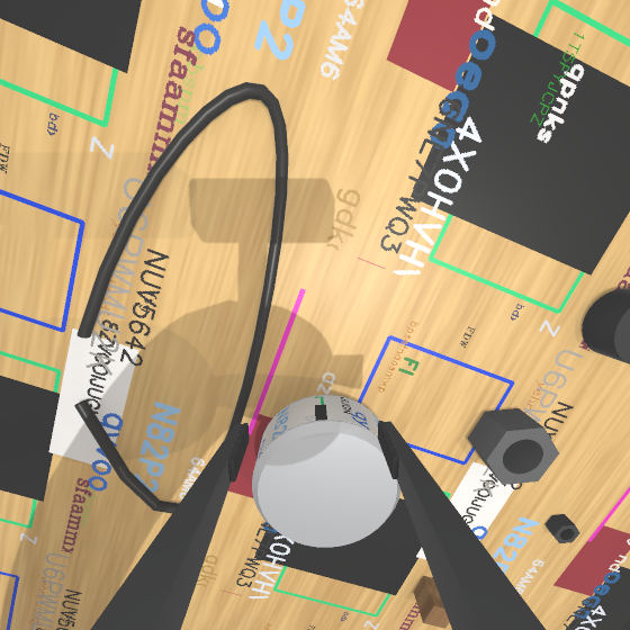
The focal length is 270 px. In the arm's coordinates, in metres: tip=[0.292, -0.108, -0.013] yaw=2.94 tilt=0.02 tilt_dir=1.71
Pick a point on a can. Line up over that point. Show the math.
Can: at (323, 473)
Going straight down, the gripper lands at: (312, 385)
Offset right in the picture ≈ 0.005 m
Offset up in the picture ≈ -0.033 m
Picture right, in the arm's axes = (cos(yaw), sin(yaw)) = (cos(2.94), sin(2.94)) = (-0.980, 0.200)
Picture up, in the arm's axes = (-sin(yaw), cos(yaw)) = (-0.200, -0.980)
Move = offset right · picture right + offset up · picture up = 0.005 · (-0.980, 0.200) + (-0.033) · (-0.200, -0.980) = (0.002, 0.033) m
Target = tip + move = (0.292, -0.108) + (0.002, 0.033) = (0.294, -0.075) m
Length of the move = √(0.002² + 0.033²) = 0.033 m
Lined up before moving (within 0.02 m)? 0.033 ≥ 0.02, so no
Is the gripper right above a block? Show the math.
Block: at (430, 603)
Going straight down, the gripper lands at: (312, 385)
Offset right in the picture ≈ 0.082 m
Offset up in the picture ≈ -0.168 m
Picture right, in the arm's axes = (cos(yaw), sin(yaw)) = (cos(2.94), sin(2.94)) = (-0.980, 0.200)
Picture up, in the arm's axes = (-sin(yaw), cos(yaw)) = (-0.200, -0.980)
Move = offset right · picture right + offset up · picture up = 0.082 · (-0.980, 0.200) + (-0.168) · (-0.200, -0.980) = (-0.047, 0.181) m
Target = tip + move = (0.292, -0.108) + (-0.047, 0.181) = (0.245, 0.073) m
Length of the move = √((-0.047)² + 0.181²) = 0.187 m
Lined up (within 0.02 m)? 0.187 ≥ 0.02, so no
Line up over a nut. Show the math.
Nut: at (519, 455)
Going straight down, the gripper lands at: (312, 385)
Offset right in the picture ≈ 0.134 m
Offset up in the picture ≈ -0.048 m
Picture right, in the arm's axes = (cos(yaw), sin(yaw)) = (cos(2.94), sin(2.94)) = (-0.980, 0.200)
Picture up, in the arm's axes = (-sin(yaw), cos(yaw)) = (-0.200, -0.980)
Move = offset right · picture right + offset up · picture up = 0.134 · (-0.980, 0.200) + (-0.048) · (-0.200, -0.980) = (-0.122, 0.074) m
Target = tip + move = (0.292, -0.108) + (-0.122, 0.074) = (0.170, -0.034) m
Length of the move = √((-0.122)² + 0.074²) = 0.143 m
Lined up before moving (within 0.02 m)? 0.143 ≥ 0.02, so no
